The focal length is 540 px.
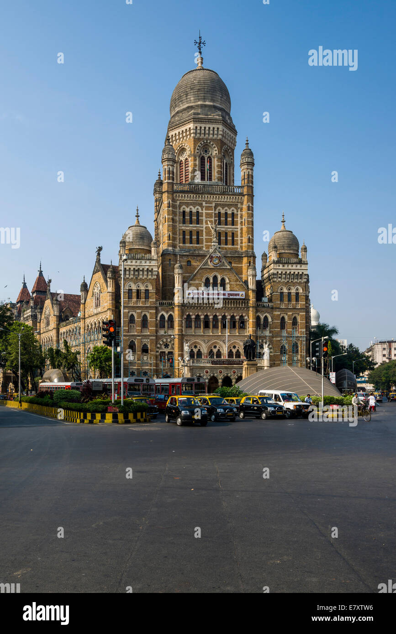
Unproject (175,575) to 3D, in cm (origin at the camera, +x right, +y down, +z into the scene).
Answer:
(-27, 310, 643)

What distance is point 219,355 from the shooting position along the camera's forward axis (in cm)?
6569

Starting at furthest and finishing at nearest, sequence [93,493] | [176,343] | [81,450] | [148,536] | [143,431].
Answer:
[176,343] > [143,431] > [81,450] > [93,493] > [148,536]

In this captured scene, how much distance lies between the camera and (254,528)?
8.44 meters

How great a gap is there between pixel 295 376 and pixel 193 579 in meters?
46.3

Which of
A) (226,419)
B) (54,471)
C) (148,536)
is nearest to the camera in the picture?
(148,536)

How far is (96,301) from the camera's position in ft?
239

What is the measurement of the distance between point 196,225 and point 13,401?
31549mm

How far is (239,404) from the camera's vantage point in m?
41.4

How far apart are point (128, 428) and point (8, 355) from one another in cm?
4810

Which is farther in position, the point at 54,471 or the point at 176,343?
the point at 176,343

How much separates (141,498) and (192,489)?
1.31m

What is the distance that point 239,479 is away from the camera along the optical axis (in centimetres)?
1275

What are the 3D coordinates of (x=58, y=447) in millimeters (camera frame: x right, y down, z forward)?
(-4928, 4597, 18953)

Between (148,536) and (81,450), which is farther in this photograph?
(81,450)

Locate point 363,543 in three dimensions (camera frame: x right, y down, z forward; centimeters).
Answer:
(238, 326, 771)

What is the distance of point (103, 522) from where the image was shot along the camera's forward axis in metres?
8.80

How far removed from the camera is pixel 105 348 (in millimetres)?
64125

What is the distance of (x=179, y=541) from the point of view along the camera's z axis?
7801mm

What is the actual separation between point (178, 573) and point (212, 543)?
1.27 m

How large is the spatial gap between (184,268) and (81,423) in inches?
1596

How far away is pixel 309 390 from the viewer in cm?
4750
